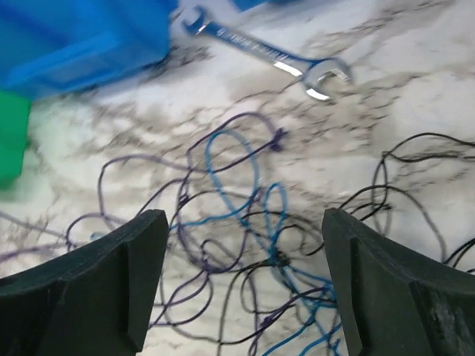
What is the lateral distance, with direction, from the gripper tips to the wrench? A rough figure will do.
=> For the wrench: 4 centimeters to the right.
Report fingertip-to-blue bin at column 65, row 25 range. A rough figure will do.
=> Approximately 32 centimeters.
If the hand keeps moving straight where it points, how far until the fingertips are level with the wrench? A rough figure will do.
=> Around 12 centimeters forward.
